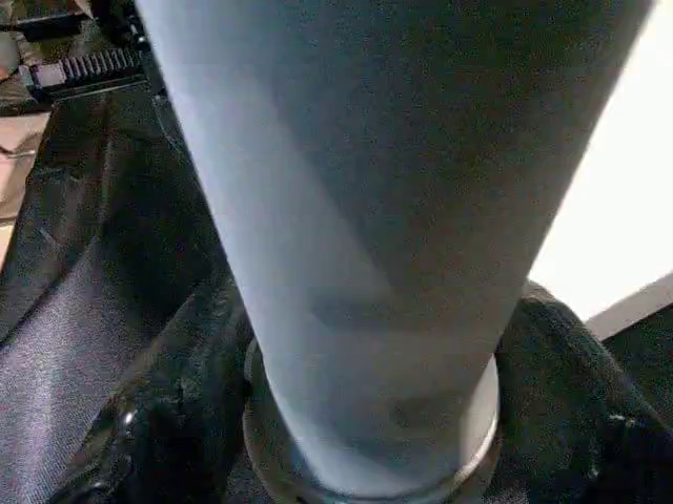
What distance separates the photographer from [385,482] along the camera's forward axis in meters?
0.08

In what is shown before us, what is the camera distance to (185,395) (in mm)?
64

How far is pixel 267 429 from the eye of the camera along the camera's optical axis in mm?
87

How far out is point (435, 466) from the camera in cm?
8.4

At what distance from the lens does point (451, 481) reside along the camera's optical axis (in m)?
0.09

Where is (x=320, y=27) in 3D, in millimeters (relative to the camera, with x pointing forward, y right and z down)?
(33, -1, -18)

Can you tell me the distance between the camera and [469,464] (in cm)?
8.6

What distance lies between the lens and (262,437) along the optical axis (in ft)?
0.29

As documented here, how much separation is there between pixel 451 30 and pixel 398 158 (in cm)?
1.2

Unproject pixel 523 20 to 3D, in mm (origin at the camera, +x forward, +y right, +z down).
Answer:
(33, 15, -19)

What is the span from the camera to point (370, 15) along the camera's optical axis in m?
0.03
